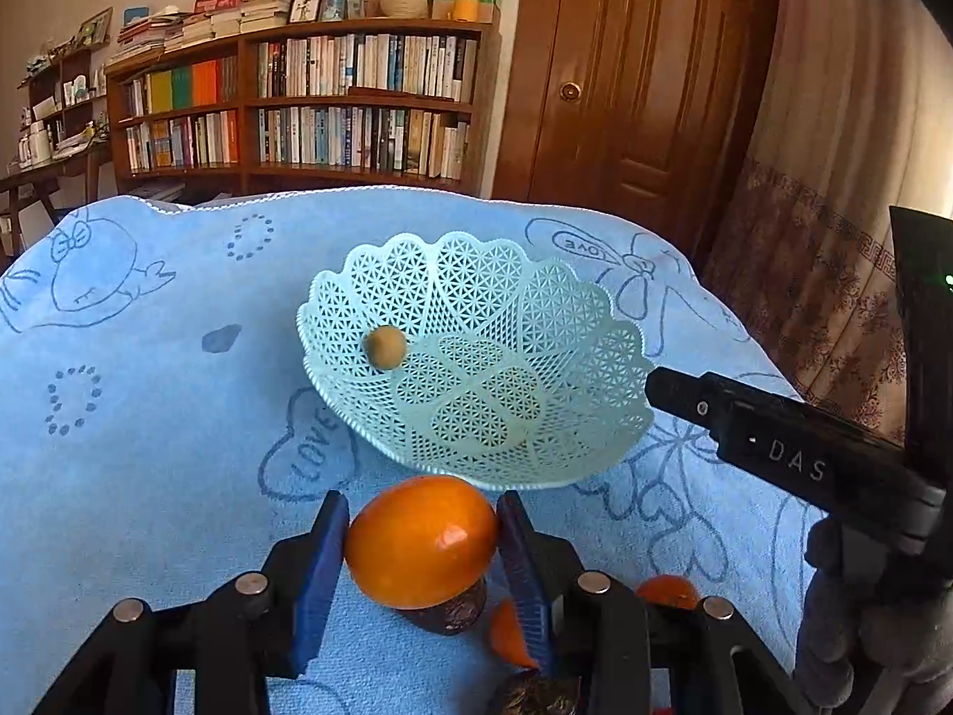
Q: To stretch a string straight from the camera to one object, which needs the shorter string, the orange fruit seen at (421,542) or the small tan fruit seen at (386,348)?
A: the orange fruit
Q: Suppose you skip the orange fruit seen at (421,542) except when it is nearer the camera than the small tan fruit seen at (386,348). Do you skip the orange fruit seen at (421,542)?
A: no
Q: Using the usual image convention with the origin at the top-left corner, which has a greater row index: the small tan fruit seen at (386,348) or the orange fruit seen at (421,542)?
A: the orange fruit
